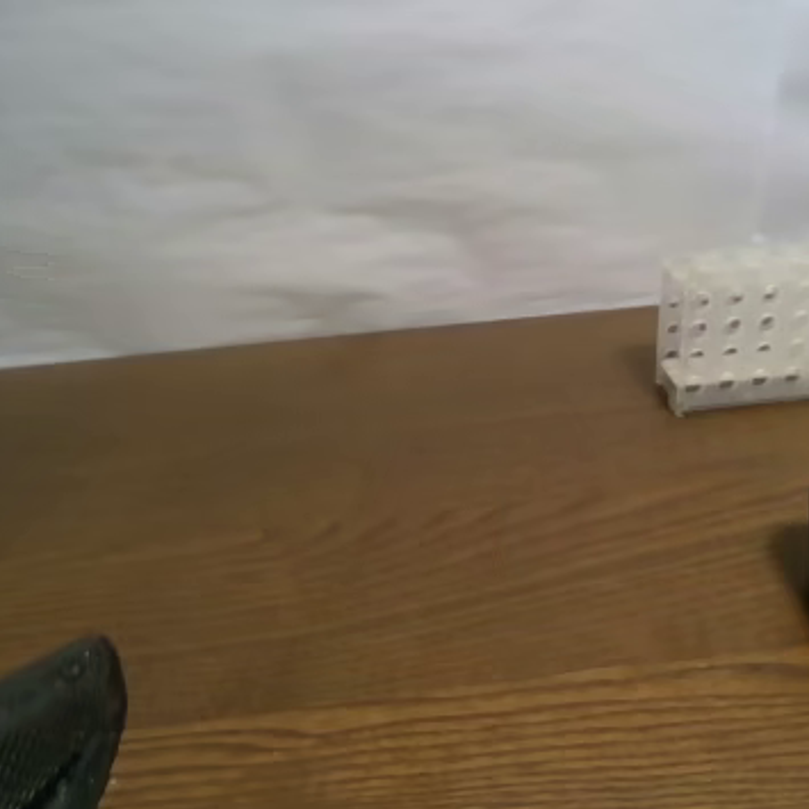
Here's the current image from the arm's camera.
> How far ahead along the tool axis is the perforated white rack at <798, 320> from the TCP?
38.2cm
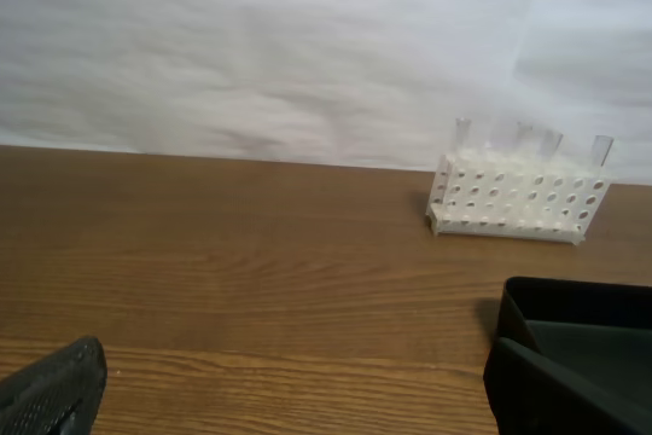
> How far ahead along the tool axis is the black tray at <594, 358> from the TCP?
18.1cm
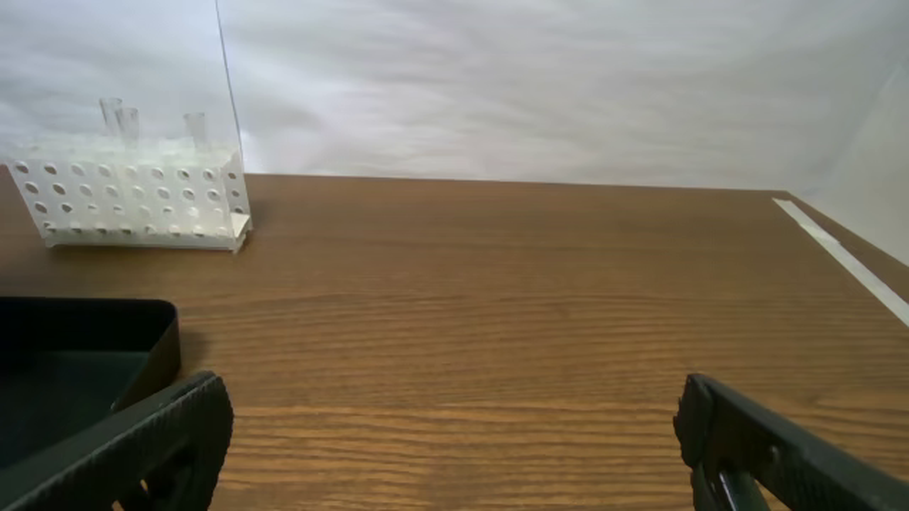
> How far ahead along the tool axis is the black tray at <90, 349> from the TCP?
18.2cm
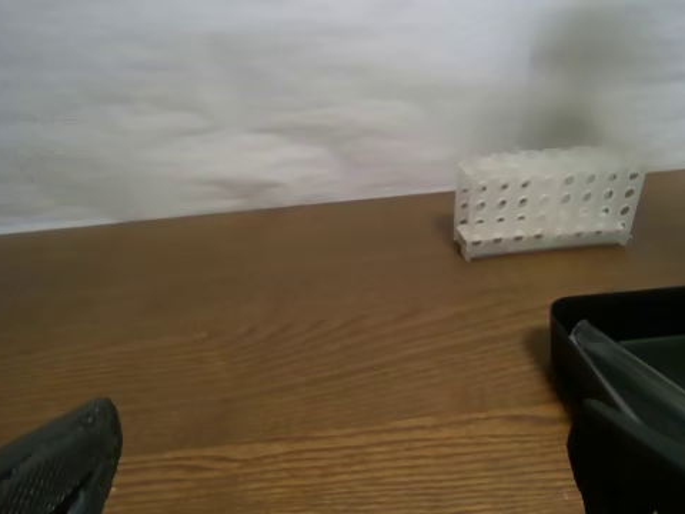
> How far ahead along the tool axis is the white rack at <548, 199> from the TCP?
38.2cm
